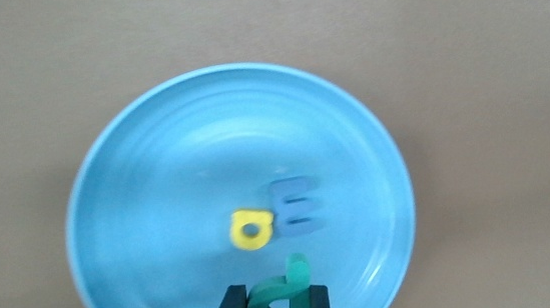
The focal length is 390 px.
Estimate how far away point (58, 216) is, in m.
0.227
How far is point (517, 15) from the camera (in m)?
0.256
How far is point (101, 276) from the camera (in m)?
0.218
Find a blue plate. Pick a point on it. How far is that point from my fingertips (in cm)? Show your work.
Where the fingertips would meet: at (276, 307), depth ≈ 16.4 cm
Blue plate: at (195, 152), depth ≈ 22.9 cm
Ahead = object depth - fingertip depth = 22.9 - 16.4 = 6.5 cm
Right of the fingertips ≈ -5.1 cm
Down from the fingertips ≈ -6.7 cm
Total distance = √(ahead² + right² + down²) = √(6.5² + (-5.1)² + (-6.7)²) = 10.6 cm
